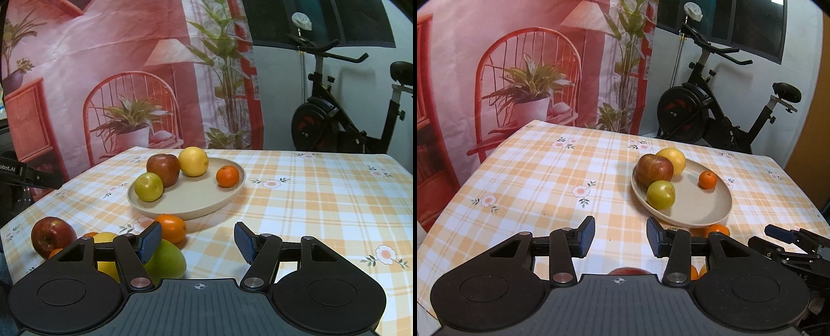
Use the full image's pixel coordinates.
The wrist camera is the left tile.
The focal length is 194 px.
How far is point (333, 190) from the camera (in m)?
0.253
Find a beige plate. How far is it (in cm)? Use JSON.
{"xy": [234, 192], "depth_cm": 25.2}
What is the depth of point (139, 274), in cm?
6.2
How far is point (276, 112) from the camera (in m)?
1.414
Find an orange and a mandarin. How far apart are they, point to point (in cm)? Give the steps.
Orange: at (171, 227), depth ≈ 20.9 cm
Mandarin: at (228, 176), depth ≈ 30.4 cm
Offset across the image ≈ 9.6 cm
Depth offset = 30.4 − 20.9 = 9.5 cm
Straight-line distance = √(offset across the image² + depth offset²) = √(9.6² + 9.5²) = 13.5 cm
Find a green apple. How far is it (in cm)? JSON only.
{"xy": [149, 187], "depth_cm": 29.5}
